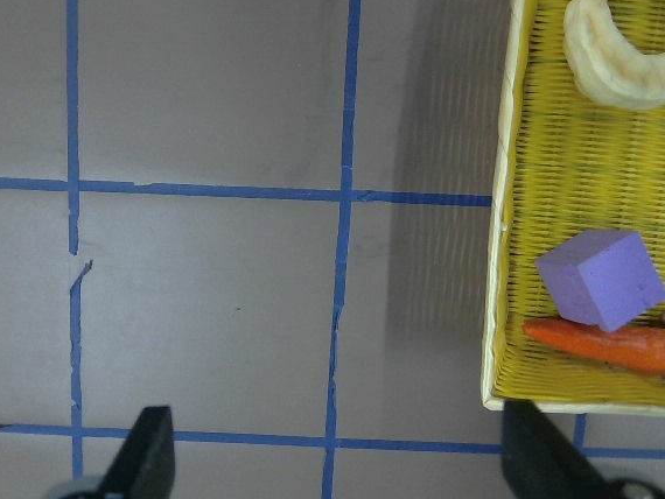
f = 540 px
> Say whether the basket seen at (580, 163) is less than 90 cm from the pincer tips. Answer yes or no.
yes
